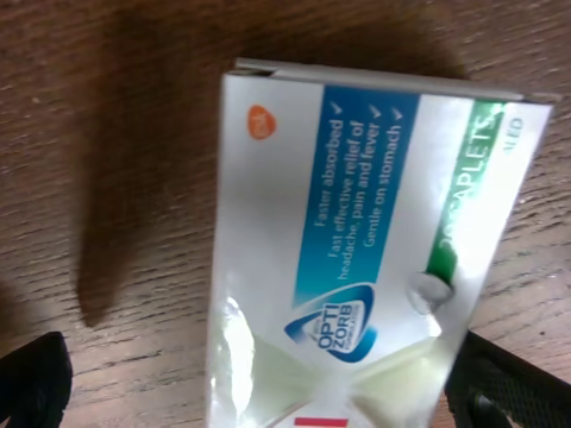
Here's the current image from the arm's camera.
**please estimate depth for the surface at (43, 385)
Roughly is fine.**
80 mm.

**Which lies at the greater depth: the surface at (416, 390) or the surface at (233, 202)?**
The more distant is the surface at (416, 390).

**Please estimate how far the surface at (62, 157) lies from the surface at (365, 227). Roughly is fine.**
Straight line: 67 mm.

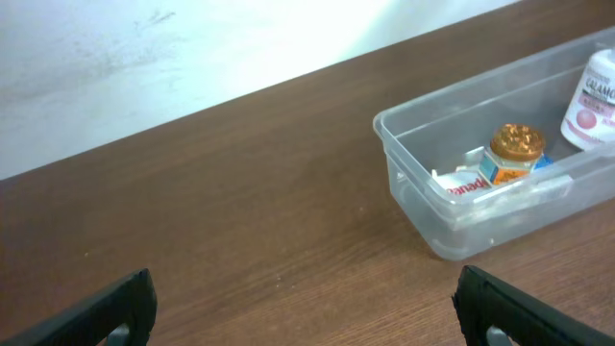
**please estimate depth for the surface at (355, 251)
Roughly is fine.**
314 mm.

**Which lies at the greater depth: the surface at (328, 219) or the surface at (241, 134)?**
The more distant is the surface at (241, 134).

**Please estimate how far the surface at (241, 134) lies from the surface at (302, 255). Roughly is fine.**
Straight line: 260 mm.

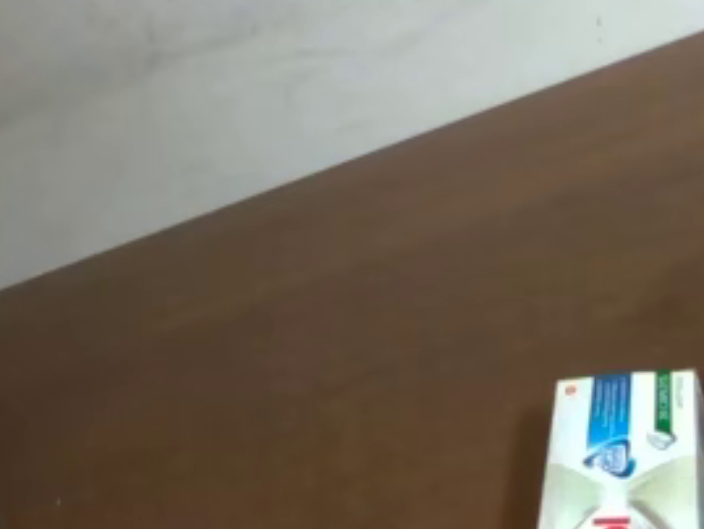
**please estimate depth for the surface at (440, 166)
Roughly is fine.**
567 mm.

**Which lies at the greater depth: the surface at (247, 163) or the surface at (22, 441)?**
The more distant is the surface at (247, 163).

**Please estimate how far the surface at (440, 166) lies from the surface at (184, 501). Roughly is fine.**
Straight line: 280 mm.

